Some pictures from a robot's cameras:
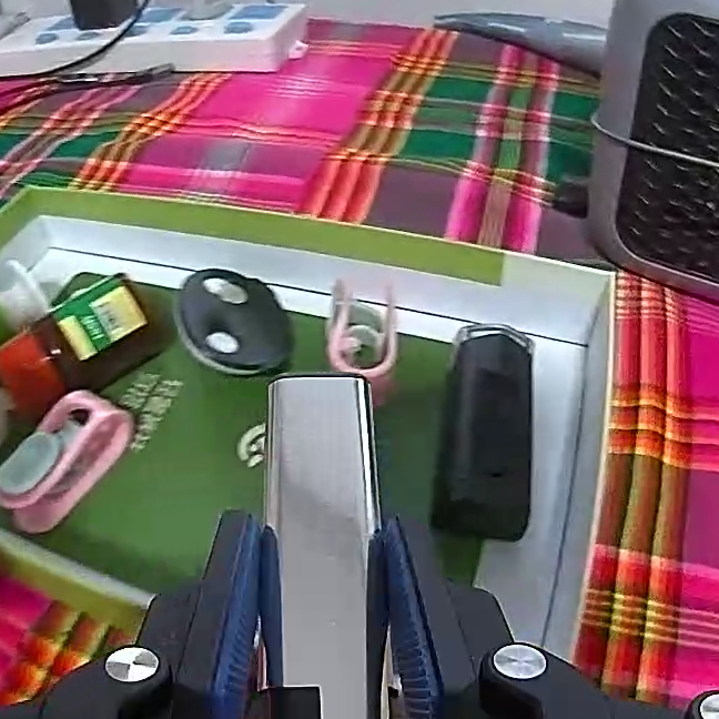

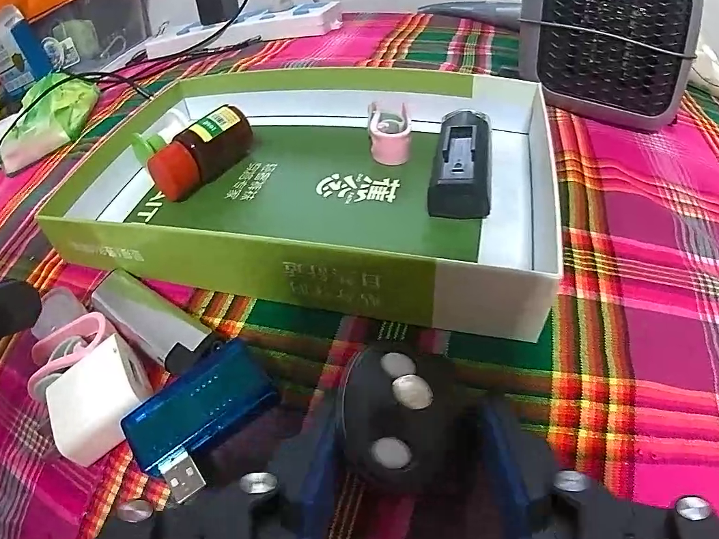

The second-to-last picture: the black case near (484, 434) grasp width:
26 mm
